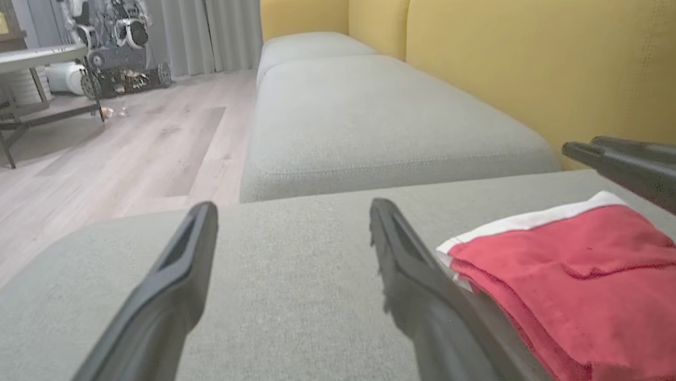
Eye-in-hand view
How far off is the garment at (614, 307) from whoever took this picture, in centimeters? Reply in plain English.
Seen from the camera, the garment at (614, 307) lies at a depth of 24.6 centimetres.
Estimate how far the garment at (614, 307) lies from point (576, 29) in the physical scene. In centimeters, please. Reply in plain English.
The distance of point (576, 29) from the garment at (614, 307) is about 63.1 centimetres.
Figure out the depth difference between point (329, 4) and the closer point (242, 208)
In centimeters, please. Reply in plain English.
Point (329, 4) is more remote from the camera than point (242, 208) by 217.4 centimetres.
